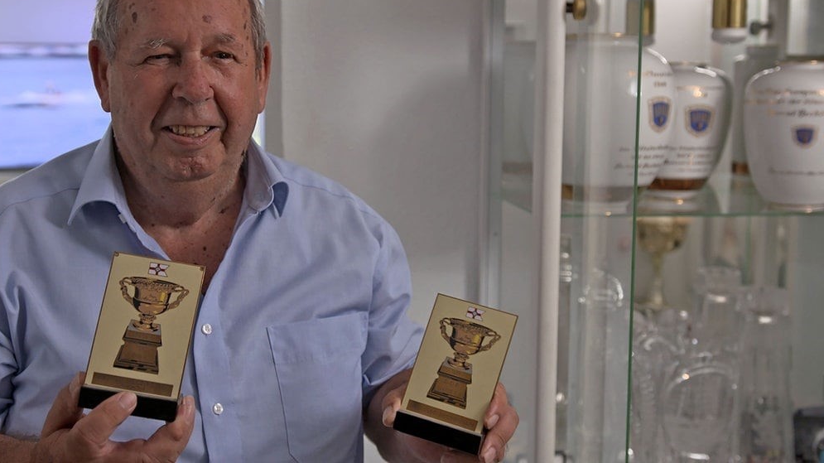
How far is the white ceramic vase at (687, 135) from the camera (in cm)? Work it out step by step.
Endpoints: (705, 64), (683, 192)
Physical size ~ 21.4 cm
Apparent size = sqrt((705 - 683)**2 + (192 - 64)**2) = 130 px
Focal length ~ 950 px
Distance from the camera = focal length * physical size / apparent size = 950 * 21.4 / 130 = 156.4 cm
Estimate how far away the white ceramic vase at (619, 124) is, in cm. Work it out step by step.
Endpoints: (620, 35), (618, 212)
Physical size ~ 26.5 cm
Apparent size = sqrt((620 - 618)**2 + (212 - 35)**2) = 177 px
Distance from the camera = focal length * physical size / apparent size = 950 * 26.5 / 177 = 142.2 cm
